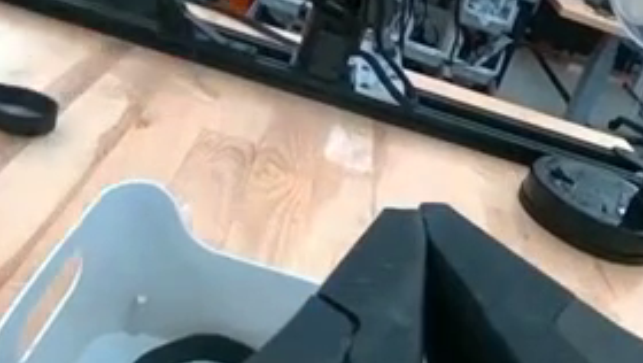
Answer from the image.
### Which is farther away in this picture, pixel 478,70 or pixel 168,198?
pixel 478,70

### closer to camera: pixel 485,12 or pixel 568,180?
pixel 568,180

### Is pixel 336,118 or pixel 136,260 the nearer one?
pixel 136,260

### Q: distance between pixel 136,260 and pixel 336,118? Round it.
36 cm

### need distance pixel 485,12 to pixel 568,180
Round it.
166 cm

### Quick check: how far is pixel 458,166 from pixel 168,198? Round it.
38 cm

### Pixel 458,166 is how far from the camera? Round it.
67 cm

